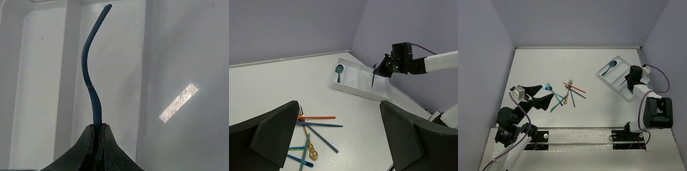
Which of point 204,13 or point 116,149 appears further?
point 204,13

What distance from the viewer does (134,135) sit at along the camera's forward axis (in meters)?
0.218

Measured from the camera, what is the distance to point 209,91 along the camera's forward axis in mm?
205

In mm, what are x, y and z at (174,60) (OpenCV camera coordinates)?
(57, -24, 220)

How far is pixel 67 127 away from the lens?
9.26 inches

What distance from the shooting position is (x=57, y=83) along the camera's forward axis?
25.6 centimetres

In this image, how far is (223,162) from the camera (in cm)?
19.1

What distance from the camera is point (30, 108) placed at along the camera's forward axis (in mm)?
262

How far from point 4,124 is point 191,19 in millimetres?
227

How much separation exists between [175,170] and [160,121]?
46 millimetres

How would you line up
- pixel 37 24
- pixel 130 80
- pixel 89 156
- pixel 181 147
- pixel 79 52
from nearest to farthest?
pixel 89 156
pixel 181 147
pixel 130 80
pixel 79 52
pixel 37 24

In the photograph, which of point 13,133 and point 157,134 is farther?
point 13,133

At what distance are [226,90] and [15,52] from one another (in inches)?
9.17

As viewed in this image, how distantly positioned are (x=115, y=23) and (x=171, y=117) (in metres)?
0.113

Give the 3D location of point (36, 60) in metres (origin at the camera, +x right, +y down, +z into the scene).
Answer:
(-0.093, -0.029, 0.271)

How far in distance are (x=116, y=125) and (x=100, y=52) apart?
79 millimetres

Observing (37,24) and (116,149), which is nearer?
(116,149)

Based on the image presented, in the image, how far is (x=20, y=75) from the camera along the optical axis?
0.275 m

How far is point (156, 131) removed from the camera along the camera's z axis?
0.699 ft

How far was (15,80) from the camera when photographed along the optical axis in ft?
0.895

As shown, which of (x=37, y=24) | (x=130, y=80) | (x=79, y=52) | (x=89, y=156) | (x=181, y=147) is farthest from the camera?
(x=37, y=24)

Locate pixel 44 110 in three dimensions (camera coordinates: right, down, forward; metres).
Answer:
(-0.080, 0.029, 0.256)

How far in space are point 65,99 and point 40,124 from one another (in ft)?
0.165
